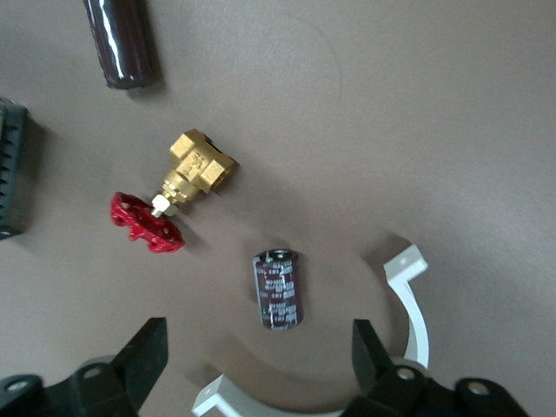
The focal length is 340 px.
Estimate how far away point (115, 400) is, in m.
0.087
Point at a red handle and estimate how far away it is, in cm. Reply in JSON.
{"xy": [151, 225], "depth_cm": 20.6}
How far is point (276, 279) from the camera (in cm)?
21.3
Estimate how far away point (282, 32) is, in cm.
20.3
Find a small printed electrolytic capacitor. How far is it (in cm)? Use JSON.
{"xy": [279, 289], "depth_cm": 21.4}
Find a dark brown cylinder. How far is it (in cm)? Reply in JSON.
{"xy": [122, 43], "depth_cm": 19.4}
